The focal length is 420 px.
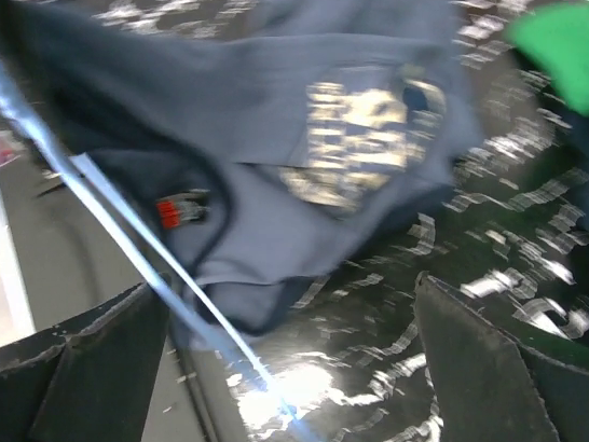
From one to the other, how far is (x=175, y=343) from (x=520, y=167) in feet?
1.108

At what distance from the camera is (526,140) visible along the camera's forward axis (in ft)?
1.208

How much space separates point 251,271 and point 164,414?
0.144 m

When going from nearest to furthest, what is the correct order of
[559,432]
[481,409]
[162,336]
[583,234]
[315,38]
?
[559,432]
[481,409]
[162,336]
[315,38]
[583,234]

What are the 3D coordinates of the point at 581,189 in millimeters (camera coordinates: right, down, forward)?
(242, -27, 351)

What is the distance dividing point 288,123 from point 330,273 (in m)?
0.131

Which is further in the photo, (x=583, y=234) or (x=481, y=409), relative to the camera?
(x=583, y=234)

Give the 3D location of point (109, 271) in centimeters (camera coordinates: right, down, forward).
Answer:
(-17.1, 4.6, 38.8)

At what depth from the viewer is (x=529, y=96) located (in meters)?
0.377

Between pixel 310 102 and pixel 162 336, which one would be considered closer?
pixel 162 336

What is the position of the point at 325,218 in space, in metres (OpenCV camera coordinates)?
(0.024, -0.002, 0.326)

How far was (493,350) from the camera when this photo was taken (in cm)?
9.0

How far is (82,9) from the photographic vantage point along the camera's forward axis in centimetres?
46.6

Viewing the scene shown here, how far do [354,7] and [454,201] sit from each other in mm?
179

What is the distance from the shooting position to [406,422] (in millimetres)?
330

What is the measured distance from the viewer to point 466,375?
0.344ft

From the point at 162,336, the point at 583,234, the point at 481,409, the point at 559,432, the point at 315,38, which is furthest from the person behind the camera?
the point at 583,234

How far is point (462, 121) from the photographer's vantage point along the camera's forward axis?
334 millimetres

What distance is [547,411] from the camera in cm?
7.1

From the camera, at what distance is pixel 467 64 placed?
0.392 m

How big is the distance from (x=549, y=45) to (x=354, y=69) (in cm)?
19.2

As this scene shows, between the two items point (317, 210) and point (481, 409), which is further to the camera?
point (317, 210)

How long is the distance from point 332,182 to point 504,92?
7.76 inches
